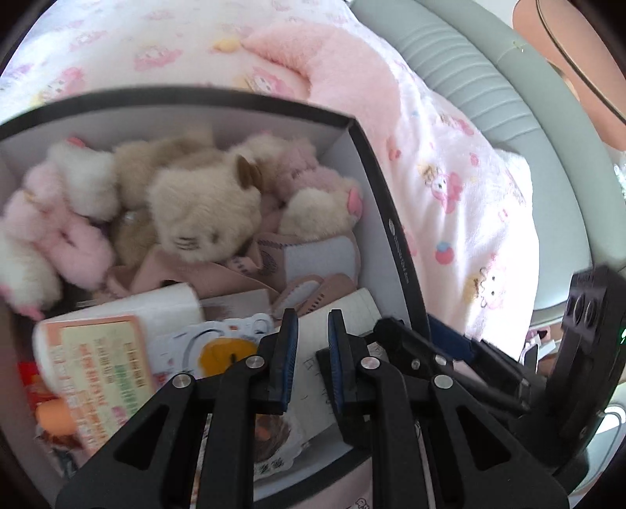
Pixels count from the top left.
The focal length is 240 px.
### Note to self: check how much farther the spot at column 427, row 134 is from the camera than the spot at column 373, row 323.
The spot at column 427, row 134 is farther by 19.2 cm.

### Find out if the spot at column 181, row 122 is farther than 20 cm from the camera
No

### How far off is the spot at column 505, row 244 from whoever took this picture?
Its depth is about 28.6 cm.

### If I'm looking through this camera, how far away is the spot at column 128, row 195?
That's 11.5 cm.

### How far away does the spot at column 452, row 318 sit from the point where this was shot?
The spot at column 452, row 318 sits about 27.2 cm away.

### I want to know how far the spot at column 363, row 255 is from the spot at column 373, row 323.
Approximately 5.5 cm.

